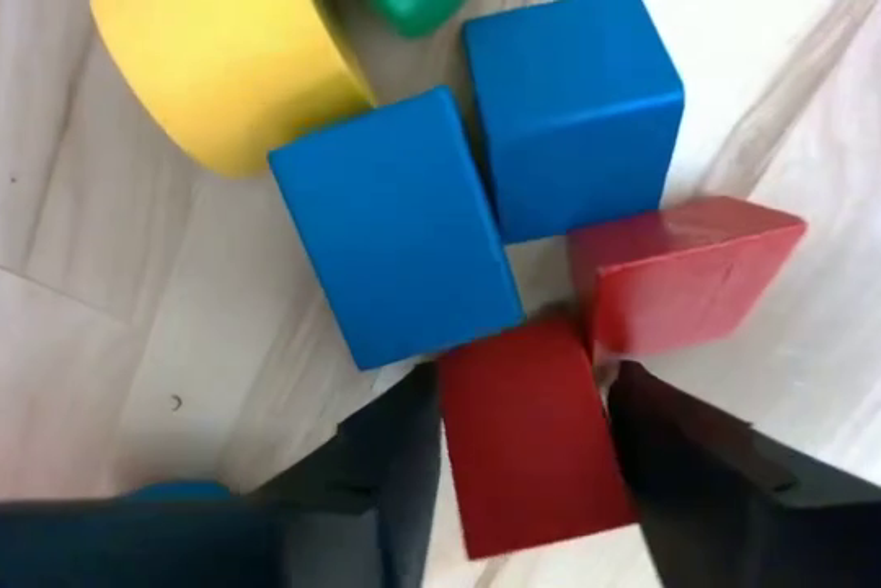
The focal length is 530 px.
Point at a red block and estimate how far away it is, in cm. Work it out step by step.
Location: (542, 490)
Opposite edges: (449, 456), (604, 417)
Apparent span = √((604 - 449)² + (456 - 417)²) = 160 px
Real span ≈ 2.7 cm
Depth = focal length · real span / apparent span = 530 · 2.7 / 160 = 8.9 cm
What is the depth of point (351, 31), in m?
0.094
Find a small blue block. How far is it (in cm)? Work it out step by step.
Location: (379, 180)
Opposite edges: (357, 118), (438, 349)
Apparent span = √((438 - 357)² + (349 - 118)²) = 245 px
Real span ≈ 3.7 cm
Depth = focal length · real span / apparent span = 530 · 3.7 / 245 = 8.0 cm
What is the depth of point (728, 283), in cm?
8.7
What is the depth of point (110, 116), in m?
0.097
